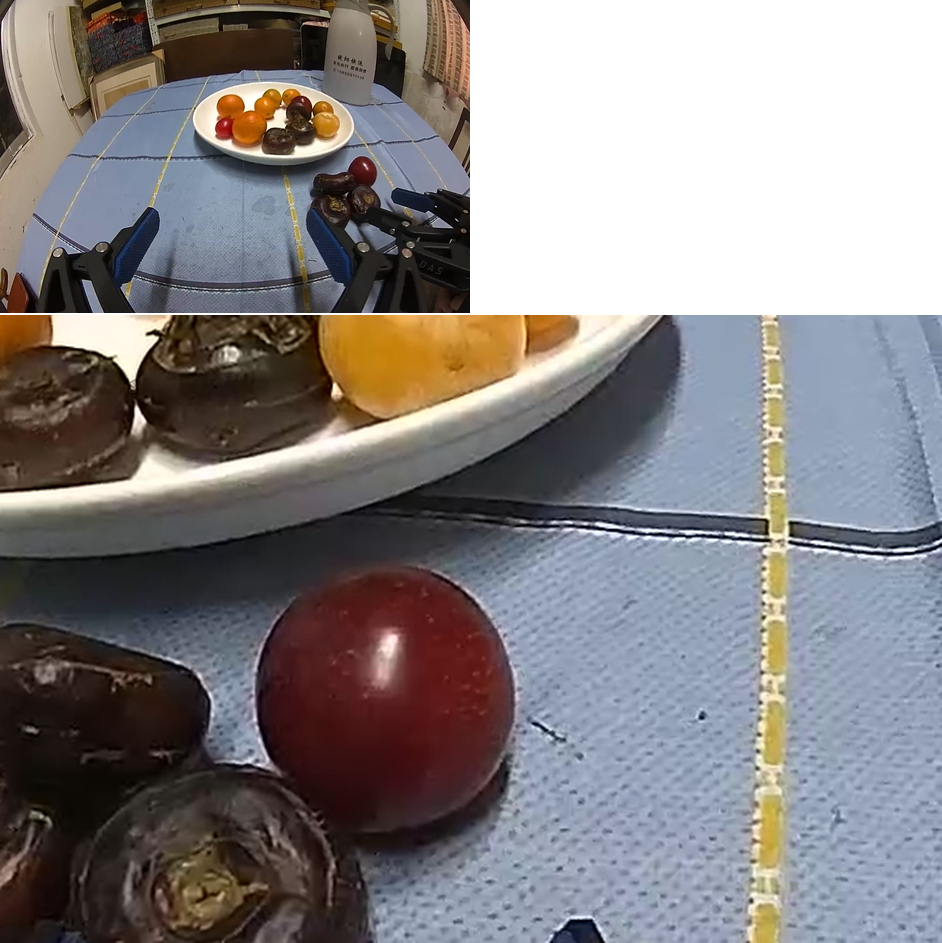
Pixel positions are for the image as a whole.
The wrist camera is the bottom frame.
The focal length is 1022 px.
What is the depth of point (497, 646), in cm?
14.8
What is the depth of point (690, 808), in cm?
15.4
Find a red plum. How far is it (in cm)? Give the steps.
Pixel: (382, 699)
Edge pixels: (351, 573), (423, 837)
Span in the image = sqrt((423 - 351)^2 + (837 - 573)^2) = 274 px
Real span ≈ 4.0 cm
Distance from the camera = focal length * real span / span in the image = 1022 * 4.0 / 274 = 14.9 cm
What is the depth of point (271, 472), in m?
0.166
